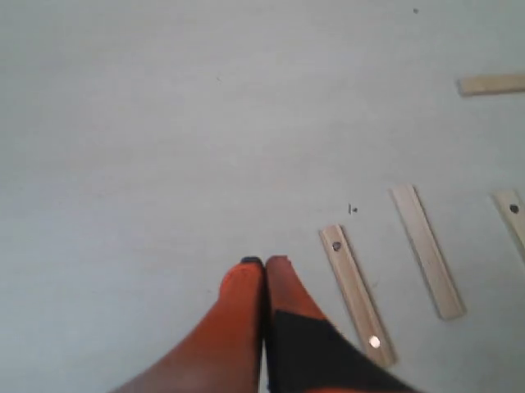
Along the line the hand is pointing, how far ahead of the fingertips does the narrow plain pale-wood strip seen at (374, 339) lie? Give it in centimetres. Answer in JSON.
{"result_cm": 14.1}
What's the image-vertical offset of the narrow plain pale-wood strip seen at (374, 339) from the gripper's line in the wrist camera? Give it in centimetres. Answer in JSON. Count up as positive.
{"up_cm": -14.7}
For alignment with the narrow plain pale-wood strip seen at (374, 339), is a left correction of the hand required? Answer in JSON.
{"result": false}
